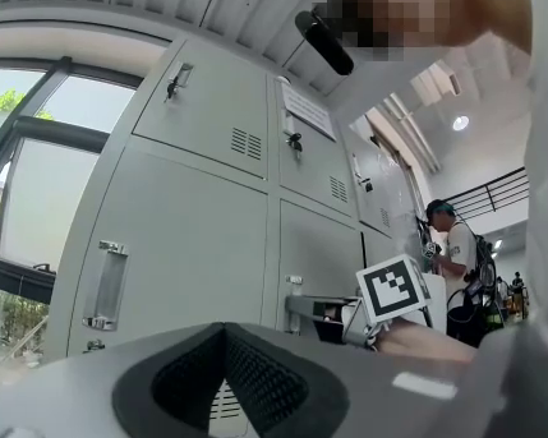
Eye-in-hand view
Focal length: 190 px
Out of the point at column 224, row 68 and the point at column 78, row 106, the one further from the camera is the point at column 78, row 106.
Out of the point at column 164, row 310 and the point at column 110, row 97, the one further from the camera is the point at column 110, row 97.
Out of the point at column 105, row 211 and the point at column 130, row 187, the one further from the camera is the point at column 130, row 187.
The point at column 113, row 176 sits 8.1 inches from the camera.
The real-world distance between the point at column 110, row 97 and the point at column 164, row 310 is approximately 63.0 inches.
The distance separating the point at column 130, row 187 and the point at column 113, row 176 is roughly 1.2 inches.
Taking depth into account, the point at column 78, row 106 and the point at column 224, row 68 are 49.3 inches apart.
